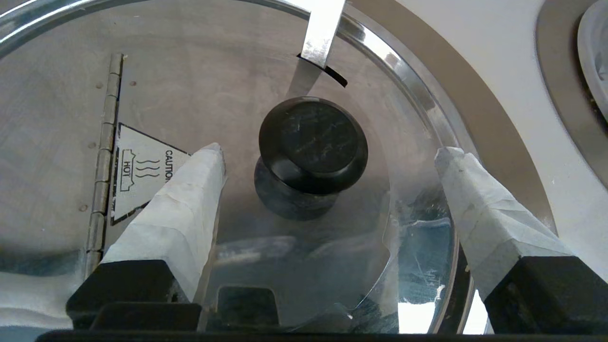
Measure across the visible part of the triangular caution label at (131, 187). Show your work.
Physical span ≈ 4.6 cm
Opposite edges: (114, 224), (154, 138)
Span in the image = sqrt((154 - 114)^2 + (224 - 138)^2) = 95 px
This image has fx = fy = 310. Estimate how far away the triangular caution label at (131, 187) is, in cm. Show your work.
Depth = focal length * physical span / span in the image = 310 * 4.6 / 95 = 15.0 cm
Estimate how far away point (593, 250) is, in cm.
17.6
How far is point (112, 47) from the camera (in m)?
0.166
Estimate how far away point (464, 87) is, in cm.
19.0
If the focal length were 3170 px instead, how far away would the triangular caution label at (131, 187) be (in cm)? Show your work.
Depth = focal length * physical span / span in the image = 3170 * 4.6 / 95 = 153.5 cm
